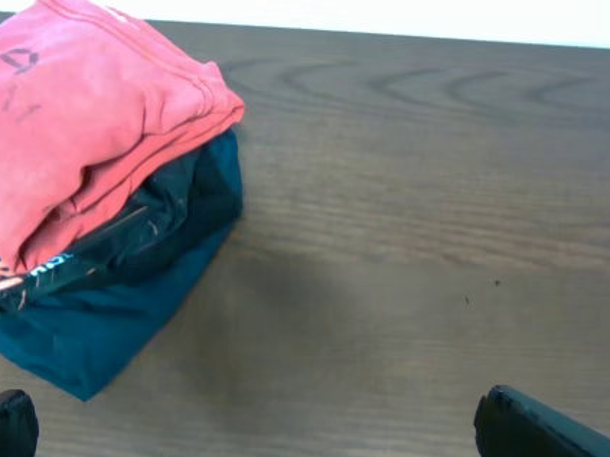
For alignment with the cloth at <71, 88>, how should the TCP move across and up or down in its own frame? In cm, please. left by 12.9 and up by 2.9
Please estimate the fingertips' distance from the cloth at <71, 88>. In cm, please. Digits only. 29.7
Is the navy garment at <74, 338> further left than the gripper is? yes
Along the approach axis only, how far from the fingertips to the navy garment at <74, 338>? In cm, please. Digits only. 19.9
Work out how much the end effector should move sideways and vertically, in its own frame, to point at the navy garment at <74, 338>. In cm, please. left by 13.1 and down by 13.2
